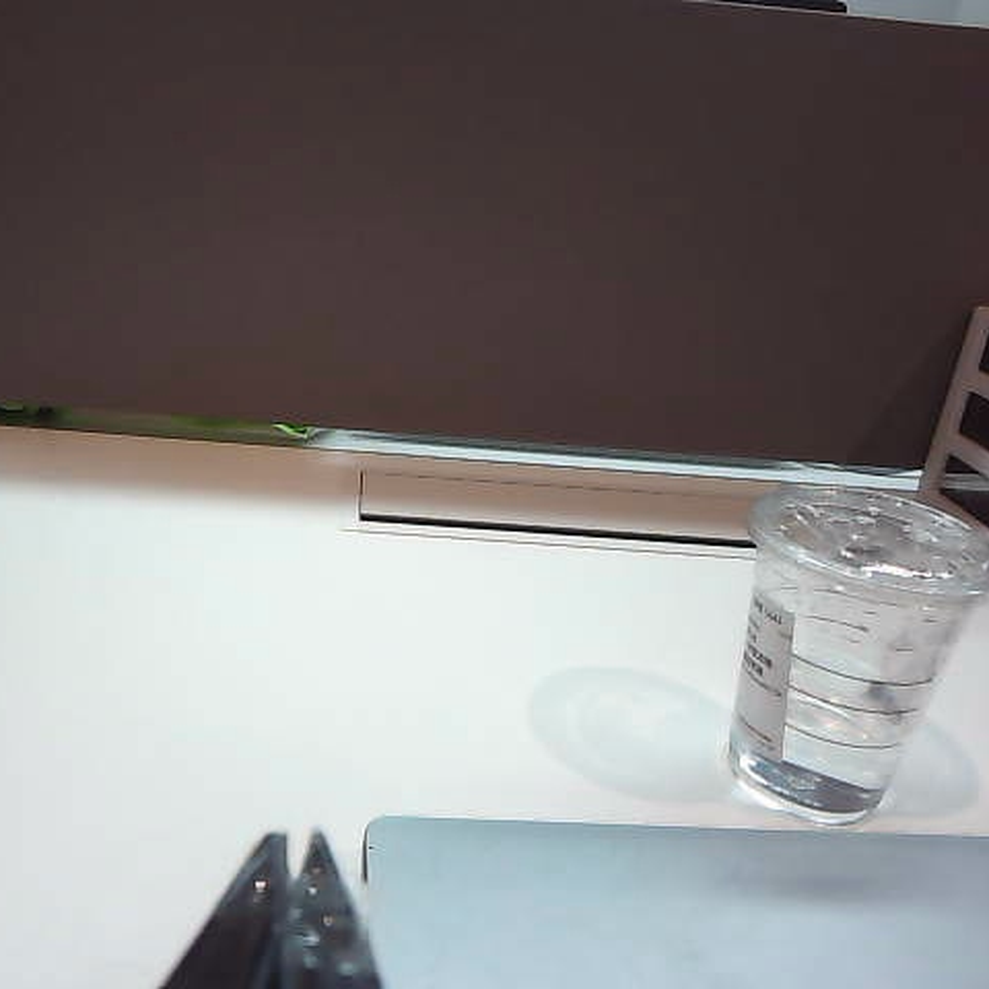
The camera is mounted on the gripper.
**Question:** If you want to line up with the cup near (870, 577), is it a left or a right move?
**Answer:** Right

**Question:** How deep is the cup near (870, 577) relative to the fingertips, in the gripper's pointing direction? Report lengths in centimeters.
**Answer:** 22.0 centimeters

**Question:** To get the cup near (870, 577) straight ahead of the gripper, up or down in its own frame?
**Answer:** Down

